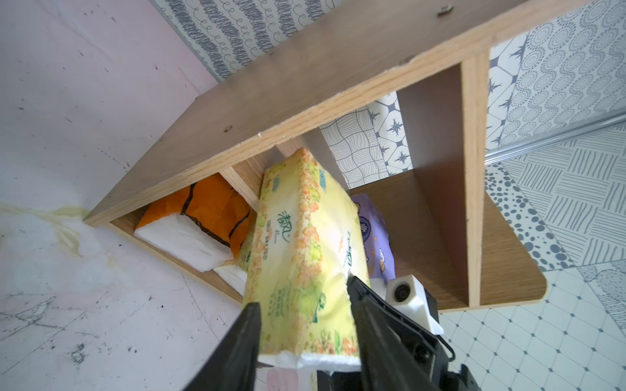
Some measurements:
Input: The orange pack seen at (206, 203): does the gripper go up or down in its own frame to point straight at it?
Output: Down.
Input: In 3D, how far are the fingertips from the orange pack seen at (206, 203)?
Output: 0.170 metres.
